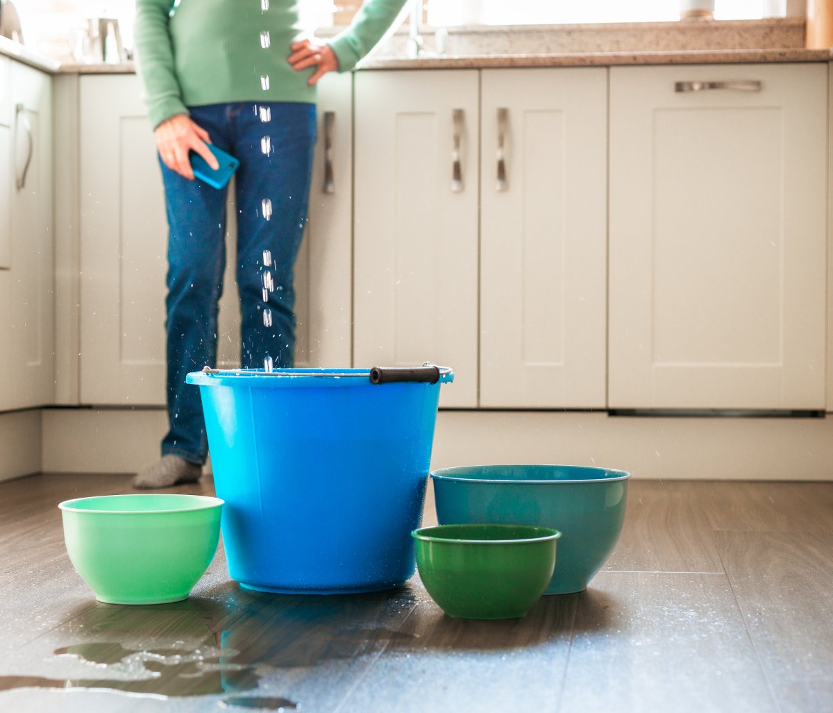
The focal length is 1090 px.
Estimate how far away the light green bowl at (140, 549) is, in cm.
119.1
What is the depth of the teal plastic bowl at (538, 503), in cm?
124.3
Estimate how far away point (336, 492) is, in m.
1.24
